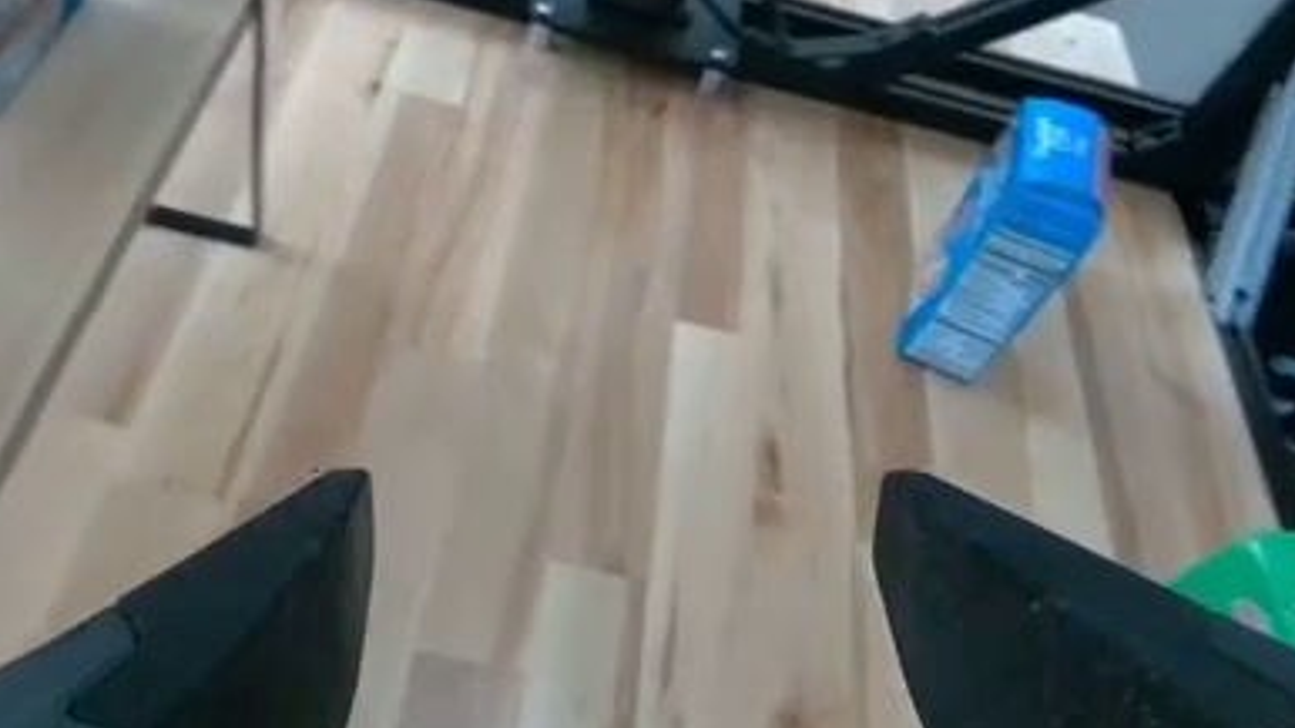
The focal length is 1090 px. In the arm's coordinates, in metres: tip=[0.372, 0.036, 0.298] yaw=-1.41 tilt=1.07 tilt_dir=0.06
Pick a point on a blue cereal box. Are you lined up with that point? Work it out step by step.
Blue cereal box: at (1021, 229)
Spot straight below the gripper: below the picture
Offset right in the picture ≈ 0.242 m
Offset up in the picture ≈ 0.290 m
Picture right, in the arm's axes = (cos(yaw), sin(yaw)) = (cos(-1.41), sin(-1.41)) = (0.160, -0.987)
Picture up, in the arm's axes = (-sin(yaw), cos(yaw)) = (0.987, 0.160)
Move = offset right · picture right + offset up · picture up = 0.242 · (0.160, -0.987) + 0.290 · (0.987, 0.160) = (0.325, -0.192) m
New position = tip + move = (0.372, 0.036) + (0.325, -0.192) = (0.697, -0.156) m
Distance to move = √(0.325² + (-0.192)²) = 0.377 m
Lined up (within 0.02 m)? 0.377 ≥ 0.02, so no
